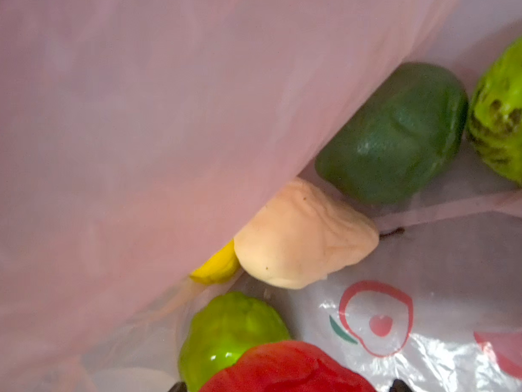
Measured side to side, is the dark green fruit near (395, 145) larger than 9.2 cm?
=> no
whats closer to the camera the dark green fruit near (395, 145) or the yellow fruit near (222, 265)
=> dark green fruit
